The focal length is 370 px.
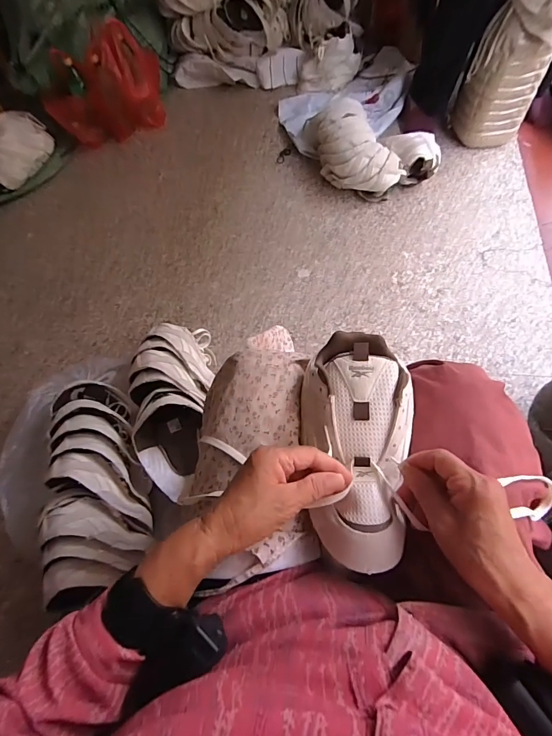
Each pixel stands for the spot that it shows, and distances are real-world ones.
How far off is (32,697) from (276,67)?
181.1cm

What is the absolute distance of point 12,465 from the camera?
793mm

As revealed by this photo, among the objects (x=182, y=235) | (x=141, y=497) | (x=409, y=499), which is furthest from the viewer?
(x=182, y=235)

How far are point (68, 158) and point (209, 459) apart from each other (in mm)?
1462

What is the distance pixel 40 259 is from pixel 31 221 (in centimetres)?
19.3

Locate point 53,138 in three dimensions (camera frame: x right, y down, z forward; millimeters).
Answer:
(-812, -838, 1365)

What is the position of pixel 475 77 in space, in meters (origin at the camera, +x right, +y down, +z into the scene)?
(0.570, -0.827, 1.066)

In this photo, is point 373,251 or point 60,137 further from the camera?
point 60,137

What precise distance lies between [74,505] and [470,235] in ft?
3.791

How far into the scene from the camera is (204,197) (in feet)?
3.983

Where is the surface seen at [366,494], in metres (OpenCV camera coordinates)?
(0.085, 0.117, 0.348)

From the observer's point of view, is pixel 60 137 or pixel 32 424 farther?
pixel 60 137

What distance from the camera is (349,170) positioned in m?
1.051

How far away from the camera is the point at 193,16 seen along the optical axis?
1415 millimetres

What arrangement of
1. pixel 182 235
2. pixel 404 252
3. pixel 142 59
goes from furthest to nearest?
1. pixel 142 59
2. pixel 182 235
3. pixel 404 252

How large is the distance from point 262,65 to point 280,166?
0.519 metres

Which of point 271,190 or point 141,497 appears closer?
point 141,497

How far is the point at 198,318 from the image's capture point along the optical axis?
3.316 feet

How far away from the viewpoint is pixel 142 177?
1270 millimetres

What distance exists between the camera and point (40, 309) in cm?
104.9

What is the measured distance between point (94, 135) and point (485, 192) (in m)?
1.338

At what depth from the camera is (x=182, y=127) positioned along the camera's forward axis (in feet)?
4.640

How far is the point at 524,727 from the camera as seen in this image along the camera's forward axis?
10.56 inches
